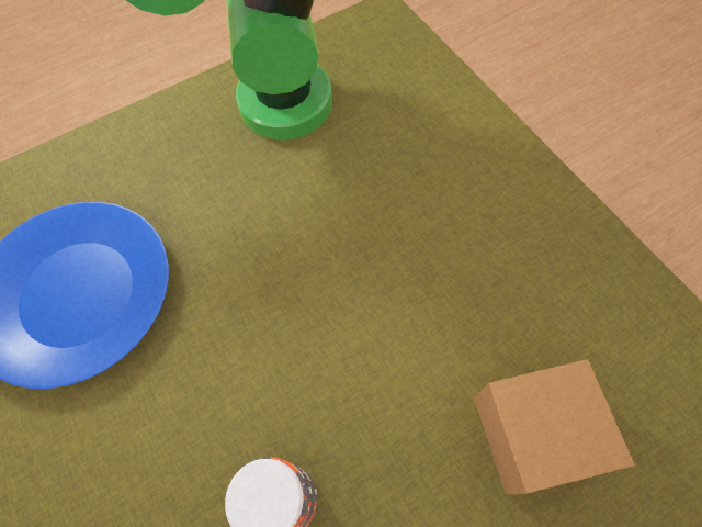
<question>the depth at the box at <551, 428>?
1) 77.2 cm 2) 48.5 cm</question>
<answer>2</answer>
<question>How much further away from here is the plate at <77, 292> than the jar at <271, 495>?
1) 47.1 cm 2) 102.8 cm 3) 21.6 cm 4) 224.2 cm</question>
<answer>3</answer>
<question>State how much farther from the camera pixel <221, 73> is than pixel <245, 62>.
1) 33.7 cm 2) 18.9 cm</question>
<answer>2</answer>
<question>Would you say pixel <35, 251> sits under 32 cm away from the camera?
1) No 2) Yes</question>
<answer>1</answer>
<question>What's the length of the vector from the plate at <77, 292> to the jar at <271, 495>?
1) 20.0 cm 2) 10.2 cm 3) 39.1 cm</question>
<answer>3</answer>
<question>Which of these two is further from the camera: pixel <642, 367>, pixel <423, 199>?
1) pixel <642, 367> 2) pixel <423, 199></question>
<answer>2</answer>
<question>Depth estimate for pixel <225, 340>, please.
1) 134.9 cm 2) 61.5 cm 3) 295.8 cm 4) 28.1 cm</question>
<answer>2</answer>
